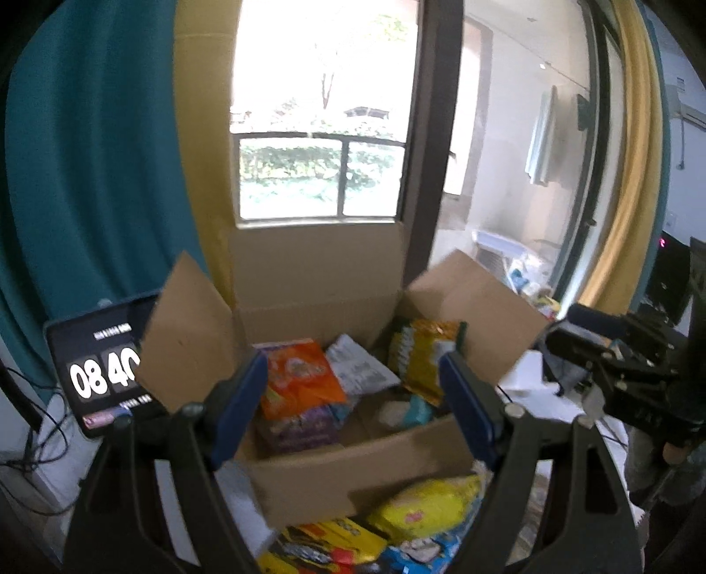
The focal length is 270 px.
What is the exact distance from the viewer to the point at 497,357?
0.284 meters

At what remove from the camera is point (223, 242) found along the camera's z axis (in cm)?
33.3

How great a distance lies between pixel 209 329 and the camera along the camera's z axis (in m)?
0.257

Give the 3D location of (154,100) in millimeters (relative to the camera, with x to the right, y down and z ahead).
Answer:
(-186, -175, 158)

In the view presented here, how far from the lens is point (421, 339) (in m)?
0.375

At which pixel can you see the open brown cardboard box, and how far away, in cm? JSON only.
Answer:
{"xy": [353, 464], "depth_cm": 20.0}

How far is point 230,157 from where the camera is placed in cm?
27.7

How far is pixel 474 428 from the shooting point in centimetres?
7.4

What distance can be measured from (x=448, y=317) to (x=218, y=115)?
1.275 feet

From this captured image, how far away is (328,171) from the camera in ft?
1.507

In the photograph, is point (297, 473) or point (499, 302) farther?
point (499, 302)

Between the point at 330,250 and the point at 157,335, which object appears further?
the point at 330,250

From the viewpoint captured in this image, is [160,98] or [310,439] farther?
[310,439]

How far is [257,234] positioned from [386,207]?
0.942 feet

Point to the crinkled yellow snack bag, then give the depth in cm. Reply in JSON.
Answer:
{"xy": [429, 503], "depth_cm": 17.4}

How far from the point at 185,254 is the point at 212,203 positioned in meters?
0.070

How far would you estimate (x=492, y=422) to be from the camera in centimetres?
6.6

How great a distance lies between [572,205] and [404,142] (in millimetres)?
853

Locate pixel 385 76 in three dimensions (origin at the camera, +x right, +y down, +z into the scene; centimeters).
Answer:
(6.2, -38.2, 38.3)
